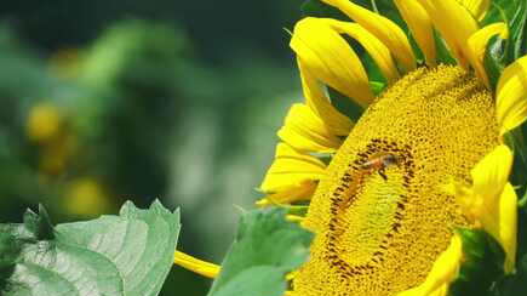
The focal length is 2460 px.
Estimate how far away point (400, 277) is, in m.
1.036
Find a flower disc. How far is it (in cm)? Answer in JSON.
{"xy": [389, 204], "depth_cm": 106.5}
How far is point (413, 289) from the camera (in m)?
1.008
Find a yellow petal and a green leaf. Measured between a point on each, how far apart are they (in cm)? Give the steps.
Yellow petal: at (493, 200), depth ≈ 100.0 cm
Green leaf: at (252, 271), depth ≈ 96.2 cm
Difference across the image ≈ 10.1 cm
Depth difference = 100.0 − 96.2 = 3.8 cm
Distance = √(difference across the image² + depth difference²) = √(10.1² + 3.8²) = 10.8 cm
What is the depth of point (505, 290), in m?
1.020
